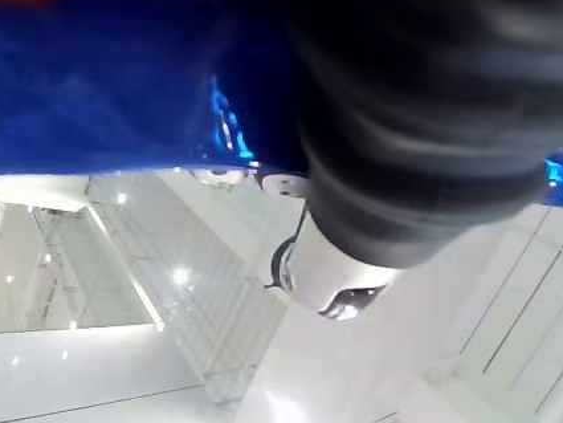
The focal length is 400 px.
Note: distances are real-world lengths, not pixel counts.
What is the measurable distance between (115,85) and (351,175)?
3.9 cm

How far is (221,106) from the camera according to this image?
6.5 cm

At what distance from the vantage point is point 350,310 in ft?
0.377

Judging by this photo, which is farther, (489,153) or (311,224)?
(311,224)

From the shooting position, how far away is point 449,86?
0.052m

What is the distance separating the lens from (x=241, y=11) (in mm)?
59

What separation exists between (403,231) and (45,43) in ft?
0.200

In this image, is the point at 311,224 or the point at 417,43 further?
the point at 311,224

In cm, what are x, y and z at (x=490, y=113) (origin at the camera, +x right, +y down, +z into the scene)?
(2.9, -1.3, 5.4)

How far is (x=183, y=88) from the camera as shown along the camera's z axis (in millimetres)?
63

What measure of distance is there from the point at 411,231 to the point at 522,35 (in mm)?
33

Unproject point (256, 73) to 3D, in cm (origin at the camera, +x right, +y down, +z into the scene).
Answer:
(-0.4, -2.2, 6.4)

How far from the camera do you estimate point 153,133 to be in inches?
2.53

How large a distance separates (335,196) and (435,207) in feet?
0.052

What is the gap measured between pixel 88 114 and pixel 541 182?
0.073m

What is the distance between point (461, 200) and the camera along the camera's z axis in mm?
63

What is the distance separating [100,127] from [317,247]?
0.045 meters

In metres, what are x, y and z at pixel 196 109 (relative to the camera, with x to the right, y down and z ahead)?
(-0.014, -0.017, 0.065)

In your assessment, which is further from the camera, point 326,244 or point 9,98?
point 326,244

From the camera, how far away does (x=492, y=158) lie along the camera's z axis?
0.195 ft

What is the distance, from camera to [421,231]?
0.068 metres
